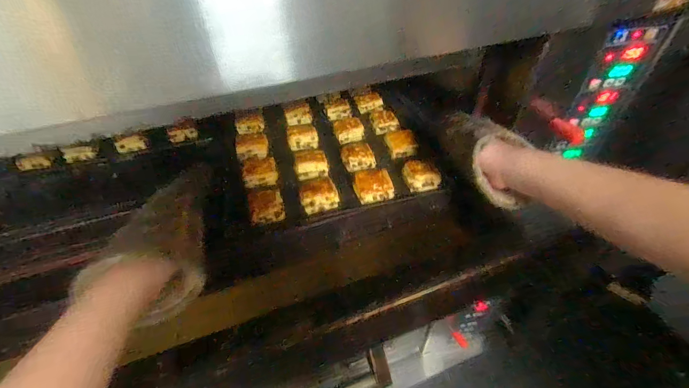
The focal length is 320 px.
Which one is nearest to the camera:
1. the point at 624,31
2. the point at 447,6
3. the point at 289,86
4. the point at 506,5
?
the point at 624,31

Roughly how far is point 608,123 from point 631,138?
0.153 feet

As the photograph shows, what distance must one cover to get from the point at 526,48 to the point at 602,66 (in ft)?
0.407

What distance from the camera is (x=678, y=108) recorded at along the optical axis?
488mm

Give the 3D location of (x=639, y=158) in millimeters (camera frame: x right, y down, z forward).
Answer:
(539, -64, 588)

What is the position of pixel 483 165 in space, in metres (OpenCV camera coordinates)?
(0.201, -0.041, 0.465)

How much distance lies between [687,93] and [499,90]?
0.877 feet

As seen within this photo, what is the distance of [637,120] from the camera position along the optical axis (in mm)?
566

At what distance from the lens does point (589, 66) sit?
55.5 centimetres

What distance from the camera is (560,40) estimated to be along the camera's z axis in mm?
556

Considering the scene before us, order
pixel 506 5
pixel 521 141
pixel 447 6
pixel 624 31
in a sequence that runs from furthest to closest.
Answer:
1. pixel 447 6
2. pixel 506 5
3. pixel 624 31
4. pixel 521 141

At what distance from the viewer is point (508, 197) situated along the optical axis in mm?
468

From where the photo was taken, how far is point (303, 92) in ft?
2.637

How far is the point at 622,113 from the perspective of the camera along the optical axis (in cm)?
59.0

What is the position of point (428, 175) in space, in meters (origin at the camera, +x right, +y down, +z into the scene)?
(0.151, -0.033, 0.576)

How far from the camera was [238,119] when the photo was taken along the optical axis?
714 mm

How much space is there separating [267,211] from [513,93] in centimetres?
52.6

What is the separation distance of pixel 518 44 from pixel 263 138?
526mm

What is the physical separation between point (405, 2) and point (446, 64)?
159 mm

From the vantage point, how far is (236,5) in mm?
680

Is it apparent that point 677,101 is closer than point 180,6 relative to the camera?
Yes

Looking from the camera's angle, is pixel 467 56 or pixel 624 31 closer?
pixel 624 31

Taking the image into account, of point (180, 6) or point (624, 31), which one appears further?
point (180, 6)
